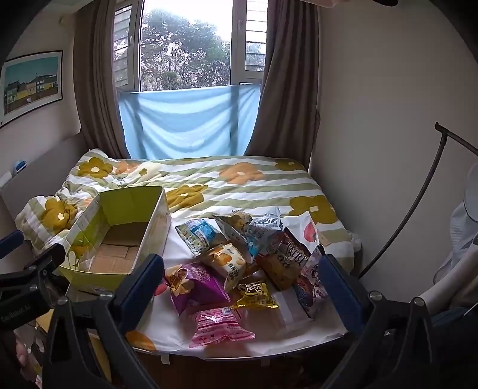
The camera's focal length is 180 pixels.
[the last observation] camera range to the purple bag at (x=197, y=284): 332 mm
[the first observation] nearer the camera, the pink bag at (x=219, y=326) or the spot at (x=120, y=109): the pink bag at (x=219, y=326)
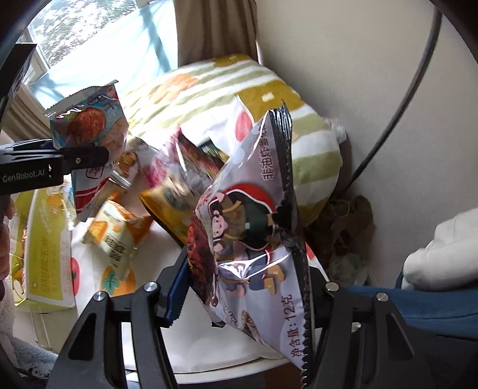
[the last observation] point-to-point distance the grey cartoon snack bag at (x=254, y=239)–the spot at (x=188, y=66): 1262 mm
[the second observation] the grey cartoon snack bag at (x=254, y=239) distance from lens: 74 mm
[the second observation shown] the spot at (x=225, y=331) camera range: 176 mm
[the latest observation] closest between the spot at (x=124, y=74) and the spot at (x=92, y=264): the spot at (x=92, y=264)
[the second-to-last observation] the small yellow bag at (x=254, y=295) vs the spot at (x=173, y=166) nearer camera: the small yellow bag at (x=254, y=295)
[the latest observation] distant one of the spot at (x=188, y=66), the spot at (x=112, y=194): the spot at (x=188, y=66)
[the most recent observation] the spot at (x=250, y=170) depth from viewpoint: 77 mm
